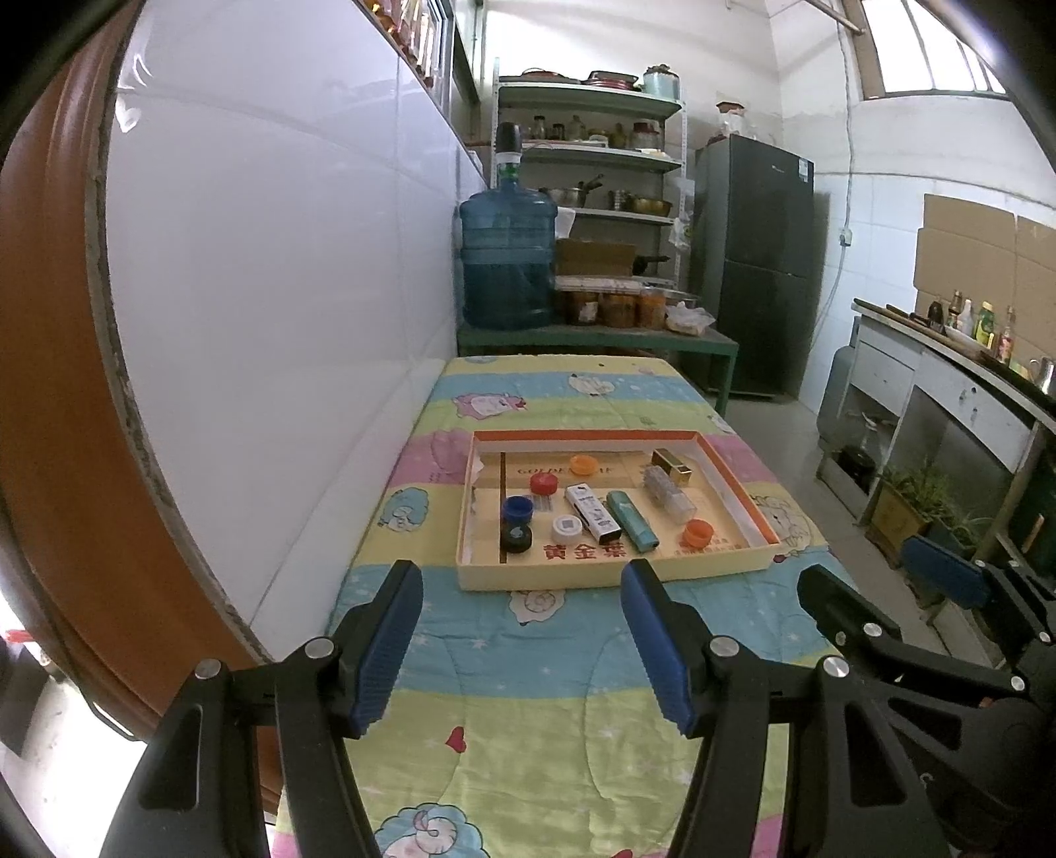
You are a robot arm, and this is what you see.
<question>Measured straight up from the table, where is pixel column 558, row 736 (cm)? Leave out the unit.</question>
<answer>0.0</answer>
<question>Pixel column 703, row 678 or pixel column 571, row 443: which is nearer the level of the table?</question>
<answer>pixel column 571, row 443</answer>
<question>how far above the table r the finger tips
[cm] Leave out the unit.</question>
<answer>16.9</answer>
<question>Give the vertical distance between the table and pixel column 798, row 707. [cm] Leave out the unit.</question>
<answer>19.2</answer>
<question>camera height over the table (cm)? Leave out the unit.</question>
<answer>26.7</answer>
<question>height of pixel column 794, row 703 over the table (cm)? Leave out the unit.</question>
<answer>19.3</answer>
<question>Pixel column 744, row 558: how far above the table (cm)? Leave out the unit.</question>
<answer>2.0</answer>
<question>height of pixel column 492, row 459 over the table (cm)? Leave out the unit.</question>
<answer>0.0</answer>
